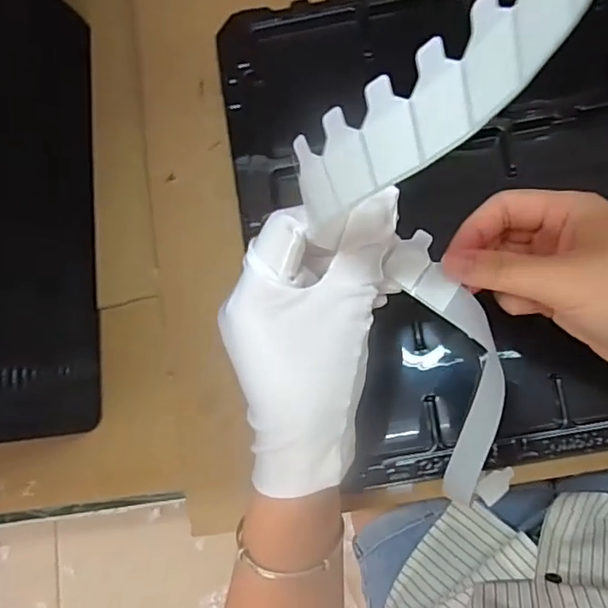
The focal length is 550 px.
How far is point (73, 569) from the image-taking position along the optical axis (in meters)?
1.247

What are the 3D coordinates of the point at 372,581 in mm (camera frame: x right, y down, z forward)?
(68, 257, 501)

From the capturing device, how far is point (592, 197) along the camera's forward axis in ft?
0.819

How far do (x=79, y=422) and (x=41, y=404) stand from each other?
0.028 meters

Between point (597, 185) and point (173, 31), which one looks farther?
point (173, 31)

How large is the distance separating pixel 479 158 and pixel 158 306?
260 mm

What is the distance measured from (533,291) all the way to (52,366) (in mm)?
353

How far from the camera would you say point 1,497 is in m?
0.467

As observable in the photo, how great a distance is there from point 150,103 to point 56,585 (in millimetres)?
1148

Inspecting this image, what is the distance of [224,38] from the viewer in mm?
415

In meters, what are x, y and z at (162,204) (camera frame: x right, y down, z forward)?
(-0.099, -0.074, 0.450)

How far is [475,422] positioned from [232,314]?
6.14 inches

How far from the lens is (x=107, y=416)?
44.8cm

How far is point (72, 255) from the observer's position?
18.27 inches

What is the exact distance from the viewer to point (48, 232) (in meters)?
0.452

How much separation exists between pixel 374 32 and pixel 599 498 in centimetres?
41.5

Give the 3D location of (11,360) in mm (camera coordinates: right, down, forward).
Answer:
(-195, 41, 434)

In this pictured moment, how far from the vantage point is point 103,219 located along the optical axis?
473 mm

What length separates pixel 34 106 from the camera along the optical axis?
0.437 meters
